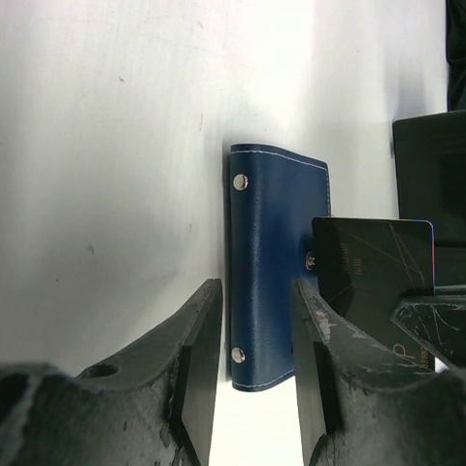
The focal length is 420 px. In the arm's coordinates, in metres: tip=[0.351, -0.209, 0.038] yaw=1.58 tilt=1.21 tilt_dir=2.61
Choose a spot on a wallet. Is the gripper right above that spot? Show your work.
Wallet: pixel (279, 180)
Spot straight below the gripper: (192, 283)
Gap right in the image ≈ 0.035 m
Gap up in the image ≈ 0.045 m
Image right, in the arm's axes = (cos(yaw), sin(yaw)) = (cos(1.58), sin(1.58)) = (-0.009, 1.000)
Image up, in the arm's axes = (-sin(yaw), cos(yaw)) = (-1.000, -0.009)
Move = gap right × image right + gap up × image up = 0.035 × (-0.009, 1.000) + 0.045 × (-1.000, -0.009) = (-0.045, 0.035) m
Target = tip + move = (0.351, -0.209) + (-0.045, 0.035) = (0.306, -0.174) m
Length of the move = √((-0.045)² + 0.035²) = 0.057 m
Lined up (within 0.02 m)? 0.057 ≥ 0.02, so no
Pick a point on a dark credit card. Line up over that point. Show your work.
Dark credit card: pixel (373, 252)
Spot straight below the gripper: (192, 283)
Gap right in the image ≈ 0.059 m
Gap up in the image ≈ 0.011 m
Image right, in the arm's axes = (cos(yaw), sin(yaw)) = (cos(1.58), sin(1.58)) = (-0.009, 1.000)
Image up, in the arm's axes = (-sin(yaw), cos(yaw)) = (-1.000, -0.009)
Move = gap right × image right + gap up × image up = 0.059 × (-0.009, 1.000) + 0.011 × (-1.000, -0.009) = (-0.012, 0.059) m
Target = tip + move = (0.351, -0.209) + (-0.012, 0.059) = (0.339, -0.150) m
Length of the move = √((-0.012)² + 0.059²) = 0.060 m
Lined up to begin with (within 0.02 m)? 0.060 ≥ 0.02, so no
